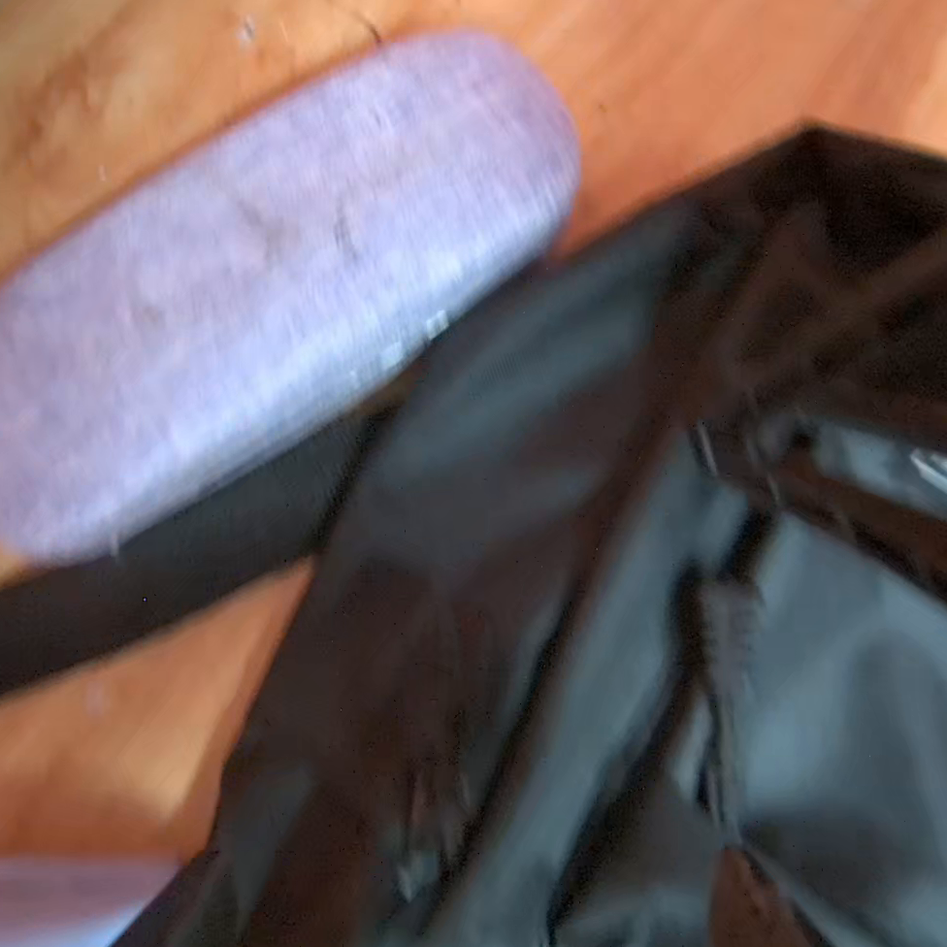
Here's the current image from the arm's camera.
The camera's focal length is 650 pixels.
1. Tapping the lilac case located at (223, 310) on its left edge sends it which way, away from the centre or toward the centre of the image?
toward the centre
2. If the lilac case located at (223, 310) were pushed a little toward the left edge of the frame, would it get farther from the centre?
yes
